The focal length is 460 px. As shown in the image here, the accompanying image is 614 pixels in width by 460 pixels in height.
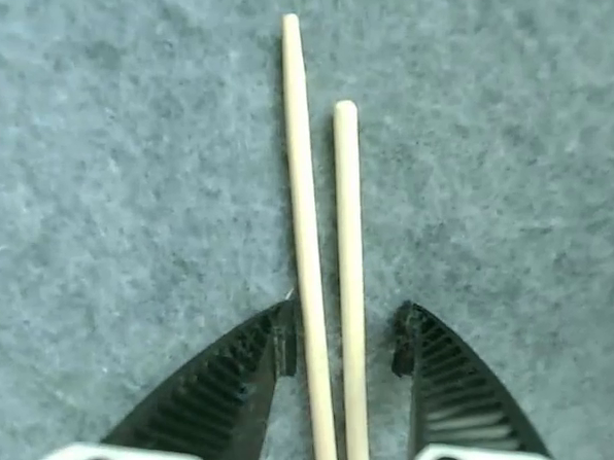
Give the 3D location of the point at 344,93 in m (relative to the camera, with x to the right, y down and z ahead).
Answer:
(0.009, -0.034, 0.114)

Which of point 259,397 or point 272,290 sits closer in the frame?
point 259,397

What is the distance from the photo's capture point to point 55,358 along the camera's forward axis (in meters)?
0.121

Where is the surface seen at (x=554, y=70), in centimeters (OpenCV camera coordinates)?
(6.1, -4.0, 11.3)

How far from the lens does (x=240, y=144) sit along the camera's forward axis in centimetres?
11.5

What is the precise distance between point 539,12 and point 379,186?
0.189 feet

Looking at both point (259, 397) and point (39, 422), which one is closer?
point (259, 397)

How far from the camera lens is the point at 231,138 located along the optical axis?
4.53 inches

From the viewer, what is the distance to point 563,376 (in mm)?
122

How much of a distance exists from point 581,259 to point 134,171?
116mm

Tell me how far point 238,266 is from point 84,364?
1.84 inches

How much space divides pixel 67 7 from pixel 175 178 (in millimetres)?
47

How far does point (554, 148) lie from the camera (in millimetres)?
115

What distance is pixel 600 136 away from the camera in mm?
115

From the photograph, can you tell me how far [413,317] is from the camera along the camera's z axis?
0.370 ft

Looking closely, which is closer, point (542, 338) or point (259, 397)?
point (259, 397)

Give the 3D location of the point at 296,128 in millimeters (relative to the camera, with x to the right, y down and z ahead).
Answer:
(-3, -25, 112)

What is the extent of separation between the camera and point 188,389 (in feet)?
0.301

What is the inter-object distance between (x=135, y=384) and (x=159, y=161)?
0.058m

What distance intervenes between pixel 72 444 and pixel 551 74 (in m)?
0.155

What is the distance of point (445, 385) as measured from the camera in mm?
92
